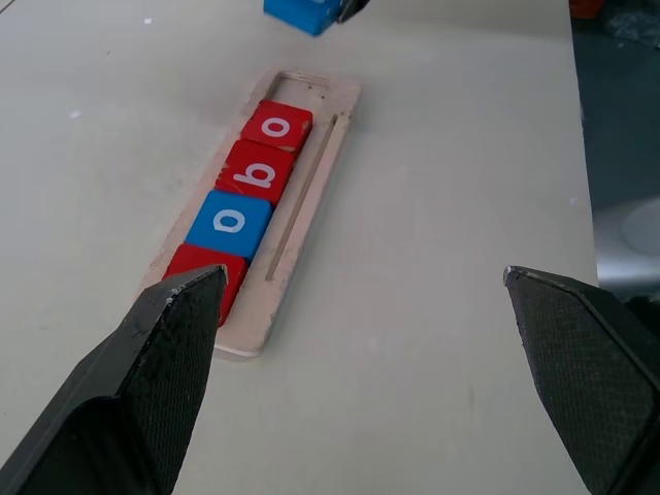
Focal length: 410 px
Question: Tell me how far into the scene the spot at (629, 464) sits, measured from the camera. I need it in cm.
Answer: 6 cm.

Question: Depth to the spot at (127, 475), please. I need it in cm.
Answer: 6 cm.

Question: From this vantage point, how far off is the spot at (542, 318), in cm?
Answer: 9 cm.

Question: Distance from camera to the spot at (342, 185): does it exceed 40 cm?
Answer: No.

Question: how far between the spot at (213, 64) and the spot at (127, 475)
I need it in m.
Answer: 0.26 m.

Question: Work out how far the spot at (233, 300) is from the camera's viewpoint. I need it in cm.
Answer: 18 cm.

